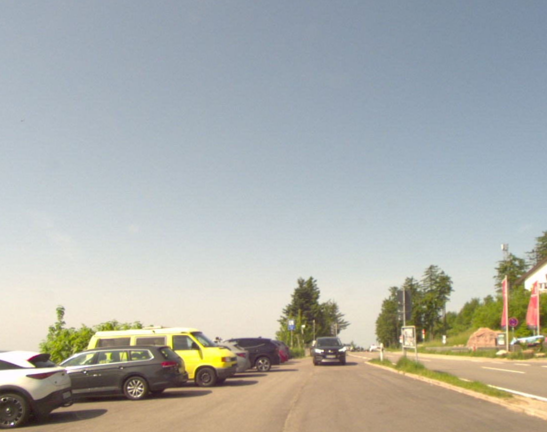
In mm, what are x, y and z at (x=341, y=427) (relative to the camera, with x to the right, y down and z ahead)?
(1224, 3692, 7467)

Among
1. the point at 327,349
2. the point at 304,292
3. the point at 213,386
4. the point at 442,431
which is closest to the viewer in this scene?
the point at 442,431

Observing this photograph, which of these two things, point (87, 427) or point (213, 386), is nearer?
point (87, 427)

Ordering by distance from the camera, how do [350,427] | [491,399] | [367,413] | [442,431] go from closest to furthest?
1. [442,431]
2. [350,427]
3. [367,413]
4. [491,399]

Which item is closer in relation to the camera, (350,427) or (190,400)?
(350,427)

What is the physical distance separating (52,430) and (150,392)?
129 inches

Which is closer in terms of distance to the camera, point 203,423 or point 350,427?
point 350,427

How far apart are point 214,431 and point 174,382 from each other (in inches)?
166

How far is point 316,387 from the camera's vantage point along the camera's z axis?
13637 millimetres

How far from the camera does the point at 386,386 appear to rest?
44.5 ft

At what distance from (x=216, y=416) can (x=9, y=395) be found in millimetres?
3949

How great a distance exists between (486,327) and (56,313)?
45.1 metres

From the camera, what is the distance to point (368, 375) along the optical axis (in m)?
17.9

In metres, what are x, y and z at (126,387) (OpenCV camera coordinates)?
(-3.86, 4.38, 11.16)

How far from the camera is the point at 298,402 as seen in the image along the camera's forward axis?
34.7 feet

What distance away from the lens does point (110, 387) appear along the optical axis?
1109cm

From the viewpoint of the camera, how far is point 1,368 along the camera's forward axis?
26.9 feet

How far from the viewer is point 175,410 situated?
32.3 ft

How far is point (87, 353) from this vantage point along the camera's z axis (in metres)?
14.3

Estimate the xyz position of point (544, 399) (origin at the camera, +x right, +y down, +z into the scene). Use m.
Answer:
(6.51, 4.28, 10.16)

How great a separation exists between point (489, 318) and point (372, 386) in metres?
49.8

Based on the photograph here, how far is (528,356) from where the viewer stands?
29.0 metres

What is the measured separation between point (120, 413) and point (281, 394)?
4441 millimetres
